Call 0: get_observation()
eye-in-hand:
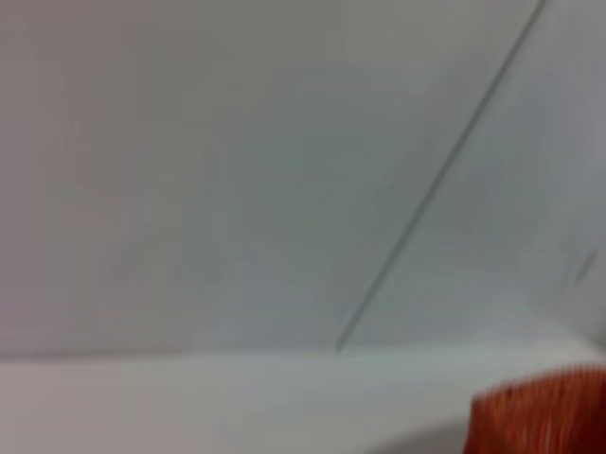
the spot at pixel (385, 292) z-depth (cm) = 51.2
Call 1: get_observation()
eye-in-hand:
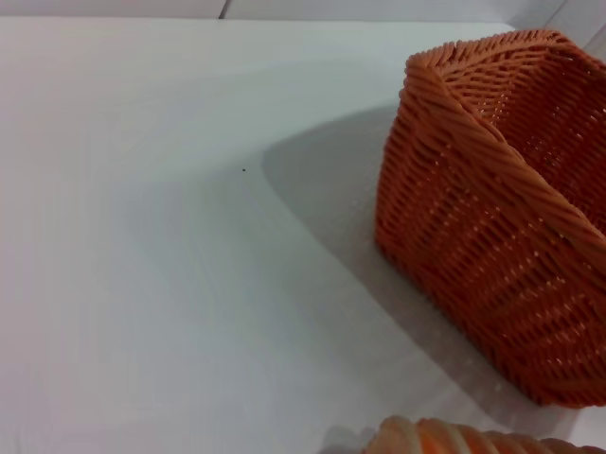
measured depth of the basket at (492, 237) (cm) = 23.8
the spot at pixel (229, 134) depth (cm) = 30.5
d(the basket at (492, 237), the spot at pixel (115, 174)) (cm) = 16.0
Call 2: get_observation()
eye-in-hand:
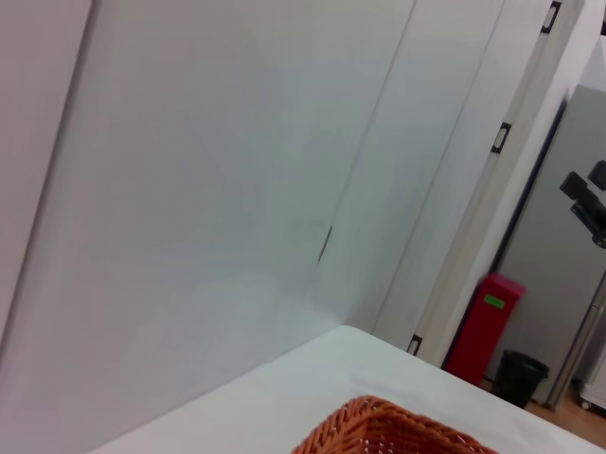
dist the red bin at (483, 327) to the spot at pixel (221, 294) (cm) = 179.9
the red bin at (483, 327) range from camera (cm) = 206.5
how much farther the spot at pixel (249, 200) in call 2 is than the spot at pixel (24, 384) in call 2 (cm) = 13.0
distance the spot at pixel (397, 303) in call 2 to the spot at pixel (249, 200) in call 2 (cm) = 62.6
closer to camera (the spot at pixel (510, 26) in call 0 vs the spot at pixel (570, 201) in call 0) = spot at pixel (510, 26) in call 0
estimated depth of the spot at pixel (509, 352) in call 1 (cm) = 26.7
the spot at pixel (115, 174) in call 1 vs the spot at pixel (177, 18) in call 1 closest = spot at pixel (115, 174) in call 1
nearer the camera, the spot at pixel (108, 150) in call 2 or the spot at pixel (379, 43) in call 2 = spot at pixel (108, 150) in call 2
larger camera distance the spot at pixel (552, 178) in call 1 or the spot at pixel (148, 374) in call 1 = spot at pixel (552, 178) in call 1
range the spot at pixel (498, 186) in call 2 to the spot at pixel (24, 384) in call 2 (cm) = 138.2
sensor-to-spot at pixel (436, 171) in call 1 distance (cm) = 24.1
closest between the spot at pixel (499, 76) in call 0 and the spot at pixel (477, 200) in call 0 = spot at pixel (499, 76) in call 0
